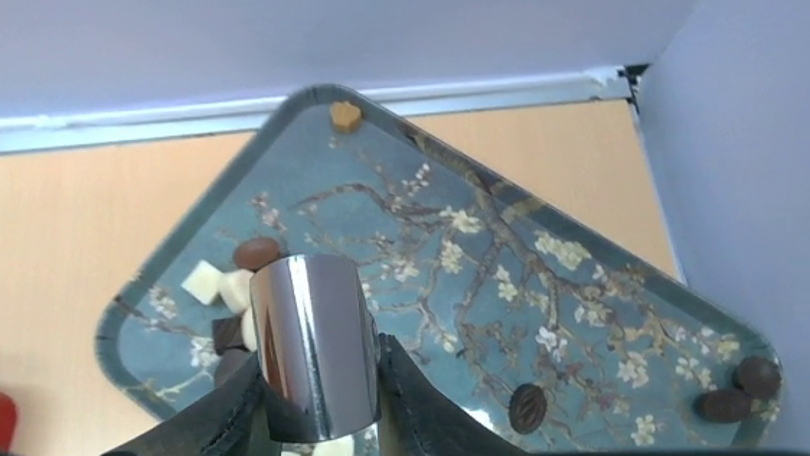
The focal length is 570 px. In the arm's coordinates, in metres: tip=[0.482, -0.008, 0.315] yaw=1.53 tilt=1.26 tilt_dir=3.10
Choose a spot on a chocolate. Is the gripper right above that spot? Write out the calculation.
Chocolate: pixel (529, 401)
Spot straight below the gripper: (331, 350)
Error right in the picture ≈ 0.126 m
Error up in the picture ≈ 0.030 m (as if seen from straight overhead; perspective puts the point's pixel below the landing spot)
Picture right, in the arm's axes = (cos(yaw), sin(yaw)) = (cos(1.53), sin(1.53)) = (0.041, 0.999)
Picture up, in the arm's axes = (-sin(yaw), cos(yaw)) = (-0.999, 0.041)
Move = error right · picture right + error up · picture up = 0.126 · (0.041, 0.999) + 0.030 · (-0.999, 0.041) = (-0.025, 0.127) m
New position = tip + move = (0.482, -0.008) + (-0.025, 0.127) = (0.457, 0.119) m
Distance to move = √((-0.025)² + 0.127²) = 0.129 m
Lined up (within 0.02 m)? 0.129 ≥ 0.02, so no
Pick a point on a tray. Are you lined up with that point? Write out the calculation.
Tray: pixel (500, 293)
Spot straight below the gripper: (331, 350)
Error right in the picture ≈ 0.116 m
Error up in the picture ≈ 0.116 m
Picture right, in the arm's axes = (cos(yaw), sin(yaw)) = (cos(1.53), sin(1.53)) = (0.041, 0.999)
Picture up, in the arm's axes = (-sin(yaw), cos(yaw)) = (-0.999, 0.041)
Move = error right · picture right + error up · picture up = 0.116 · (0.041, 0.999) + 0.116 · (-0.999, 0.041) = (-0.111, 0.121) m
New position = tip + move = (0.482, -0.008) + (-0.111, 0.121) = (0.371, 0.113) m
Distance to move = √((-0.111)² + 0.121²) = 0.164 m
Lined up (within 0.02 m)? 0.164 ≥ 0.02, so no
